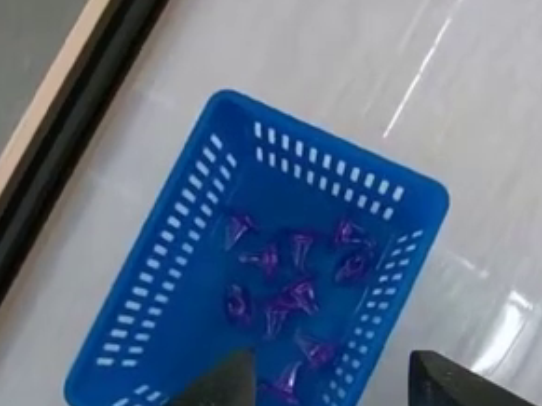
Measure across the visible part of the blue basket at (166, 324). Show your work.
True size ≈ 11.3 cm
Opposite edges: (136, 239), (376, 359)
Size in pixels = √((376 − 136)² + (359 − 239)²) = 268 px
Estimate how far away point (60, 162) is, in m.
0.316
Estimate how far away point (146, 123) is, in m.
0.327
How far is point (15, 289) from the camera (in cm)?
32.3
